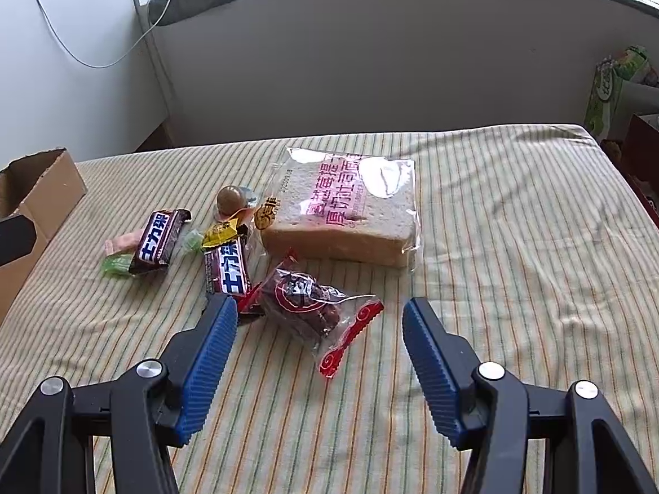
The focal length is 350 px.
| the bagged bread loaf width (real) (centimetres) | 10.6 |
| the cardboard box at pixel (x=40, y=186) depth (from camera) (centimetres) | 28.4 |
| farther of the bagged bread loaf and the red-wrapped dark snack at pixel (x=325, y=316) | bagged bread loaf |
